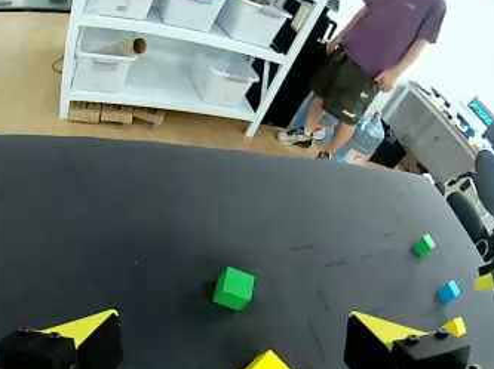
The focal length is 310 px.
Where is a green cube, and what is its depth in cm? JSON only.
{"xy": [236, 285], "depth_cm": 29.7}
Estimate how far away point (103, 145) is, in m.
0.382
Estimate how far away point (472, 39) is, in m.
2.069
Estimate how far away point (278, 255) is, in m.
0.382
